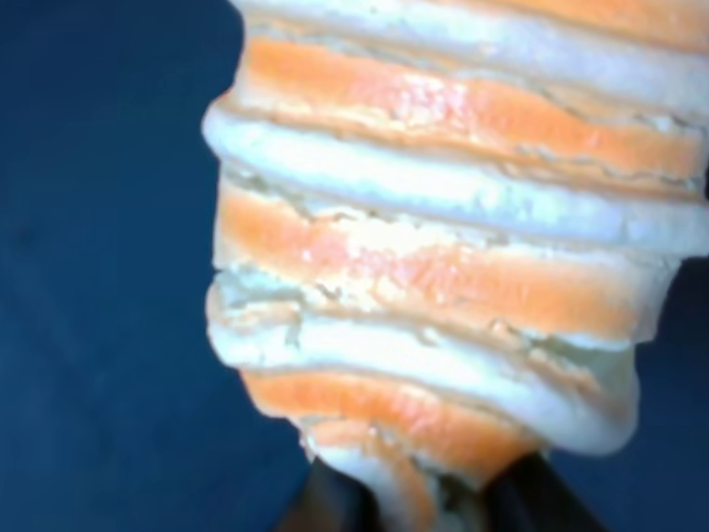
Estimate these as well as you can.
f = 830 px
[request] Need depth of point column 26, row 345 from the camera. A rough figure will do. Say it as you would aloud.
[reply] two hundred eighty-nine millimetres
[request] Where along the depth axis is point column 23, row 297, counting from the camera? A rough figure will do. Say it as you would aloud.
[reply] two hundred eighty-six millimetres
[request] Work out how far point column 44, row 193 is from the camera's viewpoint. A rough figure will do. Say it as you would aloud.
[reply] two hundred eighty-one millimetres
